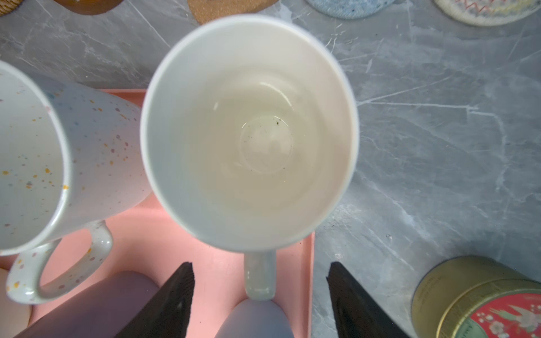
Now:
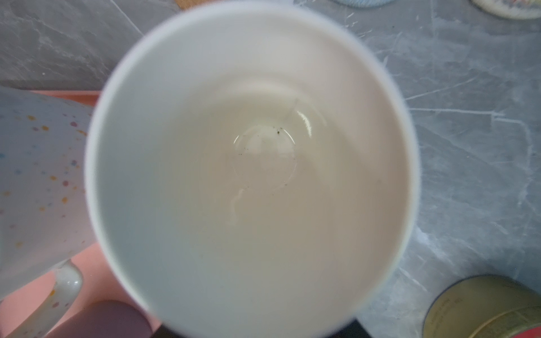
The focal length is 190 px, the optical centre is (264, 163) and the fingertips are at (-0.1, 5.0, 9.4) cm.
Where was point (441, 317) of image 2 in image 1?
[426, 293]
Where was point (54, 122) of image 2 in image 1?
[105, 106]
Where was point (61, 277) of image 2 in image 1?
[97, 235]
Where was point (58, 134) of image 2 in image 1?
[107, 114]
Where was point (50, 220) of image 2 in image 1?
[102, 176]
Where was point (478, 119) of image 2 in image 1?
[454, 113]
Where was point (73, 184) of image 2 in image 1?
[117, 152]
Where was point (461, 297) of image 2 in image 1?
[444, 274]
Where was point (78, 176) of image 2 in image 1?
[121, 146]
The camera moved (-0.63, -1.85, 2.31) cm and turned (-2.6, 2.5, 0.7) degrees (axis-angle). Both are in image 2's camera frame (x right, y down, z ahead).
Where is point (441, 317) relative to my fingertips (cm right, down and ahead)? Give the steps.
In image 1: (426, 293)
Lens distortion: small
Corrected for the turn = (426, 293) rotated by (2.6, -2.5, -0.7) degrees = (409, 275)
Parallax in y = 275 − 317 = -42 px
Pixels from centre = 275 − 163 = 112 px
Depth = (focal length × move down − pixels from centre × move ahead) ÷ parallax = (190 × (-1.85) − 112 × 2.31) ÷ (-42) = (-351.5 − 258.72) ÷ (-42) = -610.22 ÷ (-42) = 14.5 cm
Right of the camera ≈ 13.6 cm
Down from the camera ≈ 11.0 cm
Offset = (right, down, depth) − fingertips = (13.6, 11.0, 14.5) − (-0.1, 5.0, 9.4) = (13.7, 6.0, 5.1) cm
Is that point where the fingertips would close? no
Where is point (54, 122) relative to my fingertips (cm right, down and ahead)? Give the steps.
In image 1: (105, 106)
Lens distortion: small
Corrected for the turn = (105, 106) rotated by (2.6, -2.5, -0.7) degrees = (87, 96)
Parallax in x = 87 − 54 = 33 px
Pixels from centre = 87 − 264 = -177 px
Depth = (focal length × move right − pixels from centre × move ahead) ÷ parallax = (190 × (-0.63) − (-177) × 2.31) ÷ 33 = (-119.7 − (-408.87)) ÷ 33 = 289.17 ÷ 33 = 8.8 cm
Right of the camera = (x − centre x) × depth ÷ focal length = (54 − 264) × 8.8 ÷ 190 = -9.7 cm
Down from the camera = (y − centre y) × depth ÷ focal length = (122 − 163) × 8.8 ÷ 190 = -1.9 cm
Offset = (right, down, depth) − fingertips = (-9.7, -1.9, 8.8) − (-0.1, 5.0, 9.4) = (-9.6, -6.9, -0.6) cm
Is that point where the fingertips would close? no
